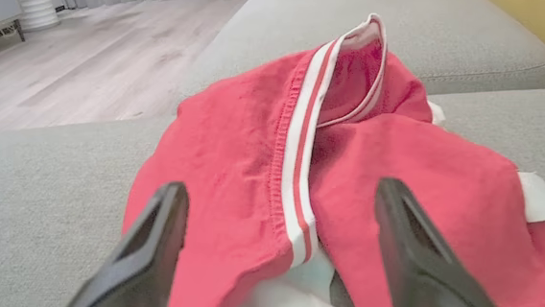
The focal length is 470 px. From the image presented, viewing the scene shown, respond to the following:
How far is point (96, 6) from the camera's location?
151.17 inches

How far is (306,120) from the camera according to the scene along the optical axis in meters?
0.26

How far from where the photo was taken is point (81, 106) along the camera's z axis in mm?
1714

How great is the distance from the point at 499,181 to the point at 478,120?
172mm

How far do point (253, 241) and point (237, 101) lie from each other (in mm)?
90

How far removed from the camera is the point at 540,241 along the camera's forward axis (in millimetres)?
230

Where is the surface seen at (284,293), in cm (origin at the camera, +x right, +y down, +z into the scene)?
(0.6, 6.4, 21.8)

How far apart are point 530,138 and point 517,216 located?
147 millimetres

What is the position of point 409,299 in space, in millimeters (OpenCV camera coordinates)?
(24, 25, 81)

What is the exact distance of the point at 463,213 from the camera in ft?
0.72

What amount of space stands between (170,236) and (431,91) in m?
0.59

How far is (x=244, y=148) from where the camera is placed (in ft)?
0.82

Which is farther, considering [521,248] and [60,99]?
[60,99]

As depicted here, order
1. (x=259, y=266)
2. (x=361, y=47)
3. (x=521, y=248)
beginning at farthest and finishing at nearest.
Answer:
(x=361, y=47) > (x=521, y=248) > (x=259, y=266)

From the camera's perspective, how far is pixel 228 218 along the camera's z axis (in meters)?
0.23

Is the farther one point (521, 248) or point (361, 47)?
point (361, 47)

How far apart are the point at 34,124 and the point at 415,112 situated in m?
1.60

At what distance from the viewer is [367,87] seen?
0.28 m

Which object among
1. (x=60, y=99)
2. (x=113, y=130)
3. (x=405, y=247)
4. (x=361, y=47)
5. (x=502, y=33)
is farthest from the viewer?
(x=60, y=99)

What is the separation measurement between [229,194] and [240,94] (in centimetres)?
6.4

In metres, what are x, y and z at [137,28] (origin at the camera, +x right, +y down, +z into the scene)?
(-0.792, -0.736, 2.793)

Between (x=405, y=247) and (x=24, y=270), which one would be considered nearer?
(x=405, y=247)

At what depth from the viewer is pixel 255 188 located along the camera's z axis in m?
0.23
